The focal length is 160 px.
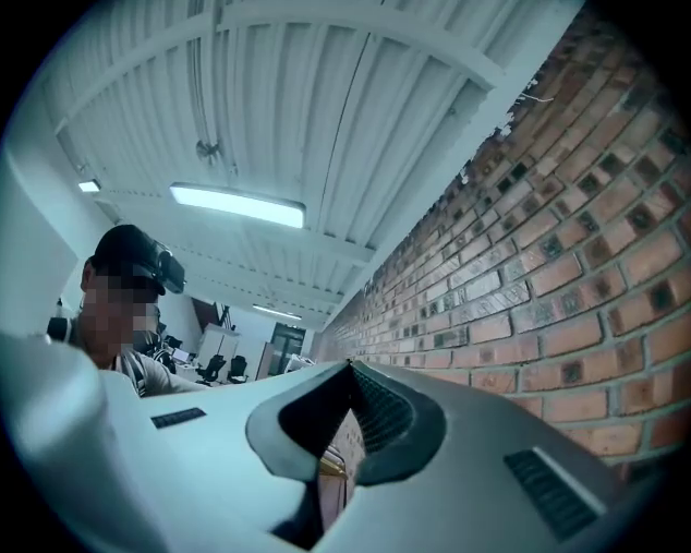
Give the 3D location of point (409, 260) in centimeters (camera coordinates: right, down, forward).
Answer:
(33.7, -8.7, 83.5)

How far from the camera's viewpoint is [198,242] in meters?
2.26

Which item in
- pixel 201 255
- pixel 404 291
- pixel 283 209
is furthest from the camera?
pixel 201 255

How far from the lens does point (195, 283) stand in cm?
348.3

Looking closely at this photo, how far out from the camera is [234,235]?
1.96m

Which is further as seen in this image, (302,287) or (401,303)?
(302,287)

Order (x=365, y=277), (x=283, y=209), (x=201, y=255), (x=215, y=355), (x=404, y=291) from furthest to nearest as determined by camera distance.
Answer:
(x=215, y=355) > (x=201, y=255) > (x=365, y=277) > (x=283, y=209) > (x=404, y=291)

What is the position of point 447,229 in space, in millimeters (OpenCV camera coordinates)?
(403, -186, 577)

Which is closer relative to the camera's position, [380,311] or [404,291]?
[404,291]

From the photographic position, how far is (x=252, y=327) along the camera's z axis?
191.95 inches

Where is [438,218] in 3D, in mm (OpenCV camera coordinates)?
(411, -256, 648)

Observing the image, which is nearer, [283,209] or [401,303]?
[401,303]

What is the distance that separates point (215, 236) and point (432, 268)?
9.008 ft

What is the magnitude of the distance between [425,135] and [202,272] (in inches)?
182.69

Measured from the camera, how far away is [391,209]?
4.328ft

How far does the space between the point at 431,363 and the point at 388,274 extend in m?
0.67

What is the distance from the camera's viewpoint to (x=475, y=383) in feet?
0.96

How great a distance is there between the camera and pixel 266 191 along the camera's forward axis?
1314 millimetres

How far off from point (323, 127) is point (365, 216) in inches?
31.44

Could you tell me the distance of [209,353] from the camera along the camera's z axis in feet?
12.55

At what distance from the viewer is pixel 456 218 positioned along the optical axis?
1.749 feet

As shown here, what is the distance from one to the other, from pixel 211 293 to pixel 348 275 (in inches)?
146.66

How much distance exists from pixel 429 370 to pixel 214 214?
2278 mm
